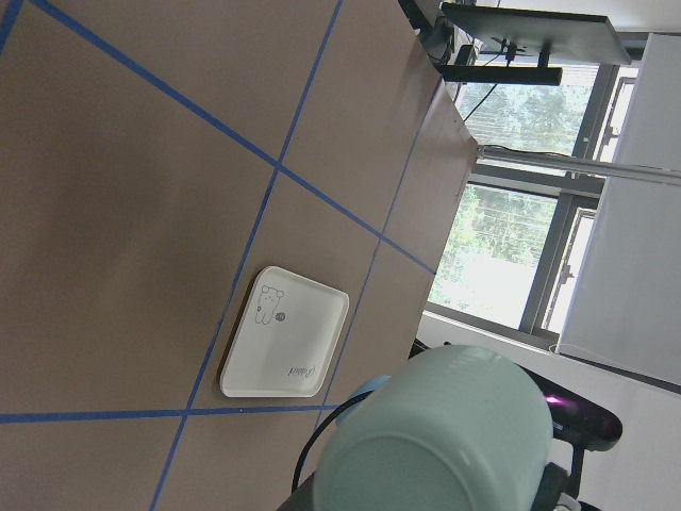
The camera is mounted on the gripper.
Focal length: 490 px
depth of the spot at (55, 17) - 47 centimetres
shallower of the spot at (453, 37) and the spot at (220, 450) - the spot at (220, 450)
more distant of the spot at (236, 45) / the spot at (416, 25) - the spot at (416, 25)
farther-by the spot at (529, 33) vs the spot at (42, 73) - 56 centimetres
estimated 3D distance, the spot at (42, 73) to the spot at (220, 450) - 62 centimetres
